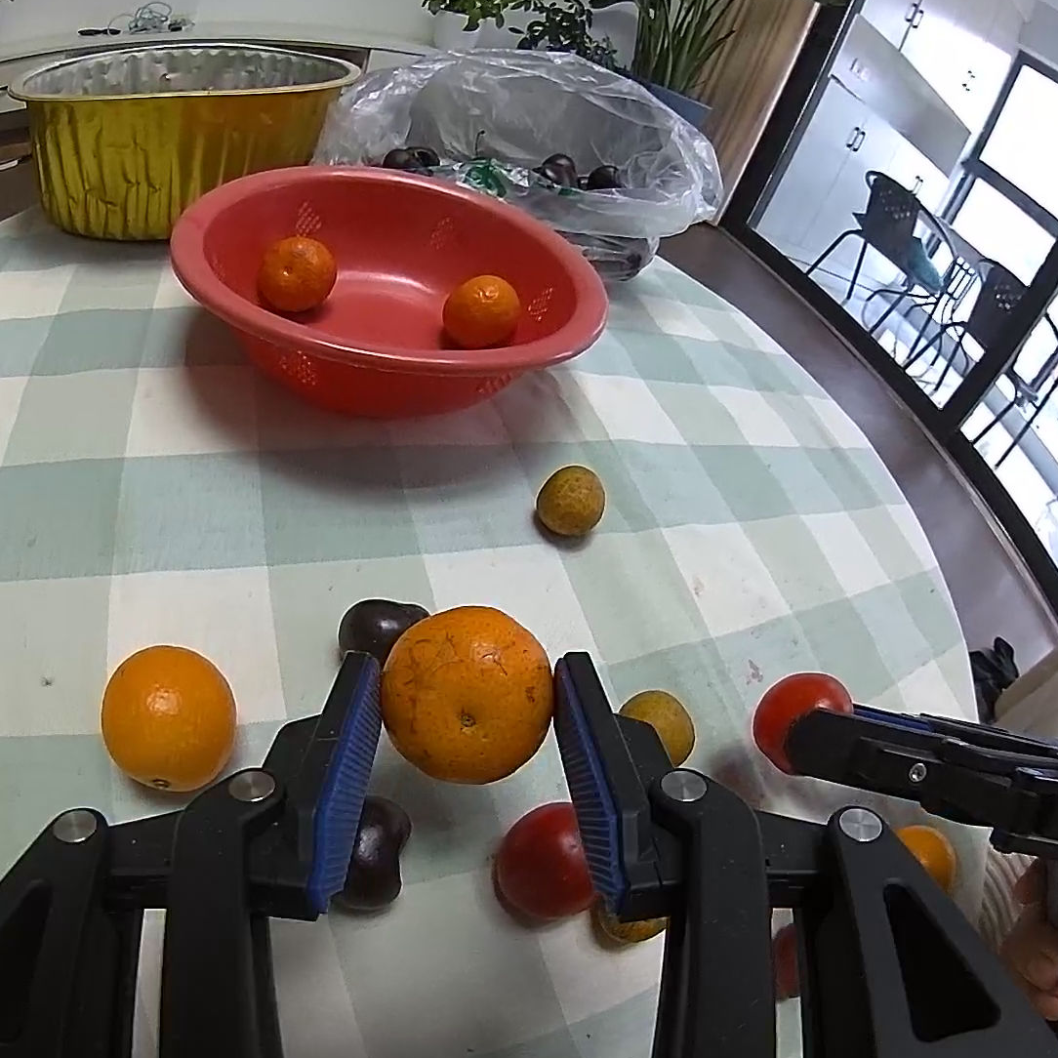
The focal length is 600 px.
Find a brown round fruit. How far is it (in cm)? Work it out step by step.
Location: (570, 501)
Endpoints: (547, 536), (594, 471)
Size in pixels = √((594 - 547)² + (536 - 471)²) = 80 px
True size ≈ 3.1 cm
Distance from the camera = focal length × true size / size in pixels = 600 × 3.1 / 80 = 23.2 cm
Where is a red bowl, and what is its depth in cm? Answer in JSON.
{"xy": [387, 229], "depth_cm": 31.5}
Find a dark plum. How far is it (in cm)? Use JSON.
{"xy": [375, 628], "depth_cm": 16.7}
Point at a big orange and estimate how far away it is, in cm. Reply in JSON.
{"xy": [467, 708], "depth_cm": 11.3}
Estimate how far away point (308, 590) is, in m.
0.192
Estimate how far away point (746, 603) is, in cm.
24.1
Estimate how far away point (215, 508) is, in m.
0.201
